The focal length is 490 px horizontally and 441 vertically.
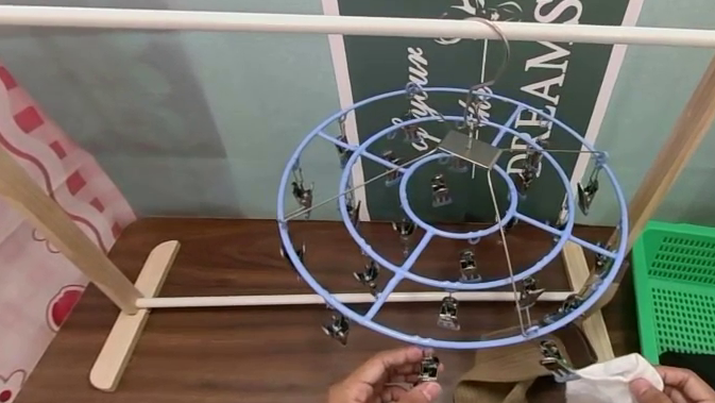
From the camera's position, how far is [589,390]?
40.5cm

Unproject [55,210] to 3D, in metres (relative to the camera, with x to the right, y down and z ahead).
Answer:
(-0.295, 0.008, 0.567)

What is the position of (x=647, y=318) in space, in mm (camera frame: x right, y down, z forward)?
(328, 149, 512)

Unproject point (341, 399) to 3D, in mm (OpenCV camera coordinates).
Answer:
(-10, 163, 385)

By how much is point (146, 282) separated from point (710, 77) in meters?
0.709

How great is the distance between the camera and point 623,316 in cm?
61.3

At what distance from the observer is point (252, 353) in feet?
2.144

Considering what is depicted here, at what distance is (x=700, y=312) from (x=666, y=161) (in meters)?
0.332

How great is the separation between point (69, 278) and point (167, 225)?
0.138 m

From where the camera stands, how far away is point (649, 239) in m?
0.597

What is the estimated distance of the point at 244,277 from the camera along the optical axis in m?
0.723

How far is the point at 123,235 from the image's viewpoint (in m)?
0.810

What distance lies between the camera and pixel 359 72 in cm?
102.1

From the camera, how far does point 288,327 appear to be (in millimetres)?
674

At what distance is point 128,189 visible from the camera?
0.786 m
